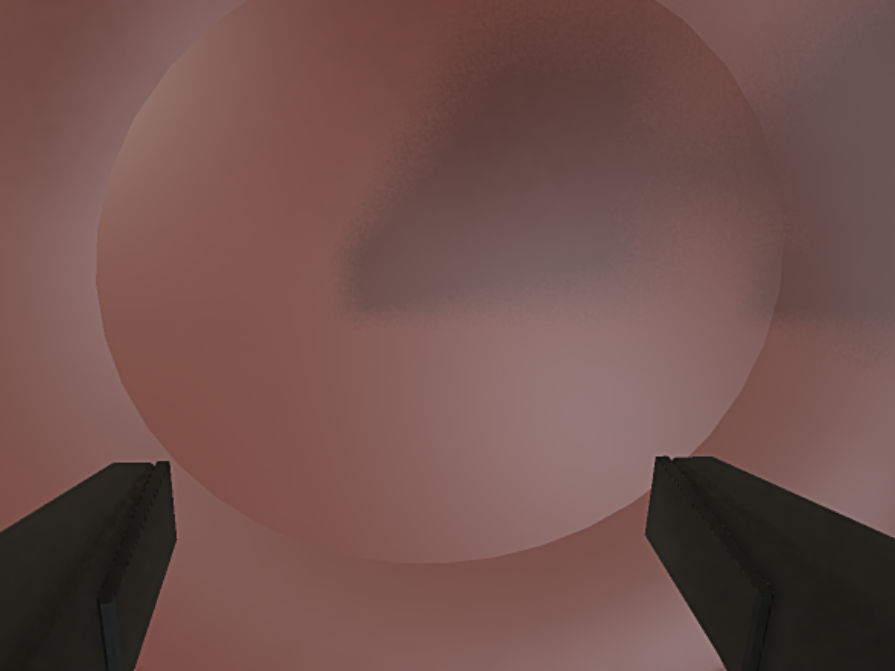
EE-frame delta to the plate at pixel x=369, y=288	Left: 0.2 inches; up: 0.6 inches; forward: 2.5 inches.
depth reading for the spot at pixel x=358, y=405	7.7 inches.
the spot at pixel x=507, y=90 lateral side vs the fingertips	Right.
camera range to the spot at pixel x=388, y=245	6.9 inches.
left/right shift for the spot at pixel x=358, y=405	Left: 0.3 inches.
the spot at pixel x=388, y=245 in-plane gripper correction	Left: 0.0 inches; up: 1.0 inches.
the spot at pixel x=507, y=90 forward offset from the jaw tips along the approach axis	2.2 inches.
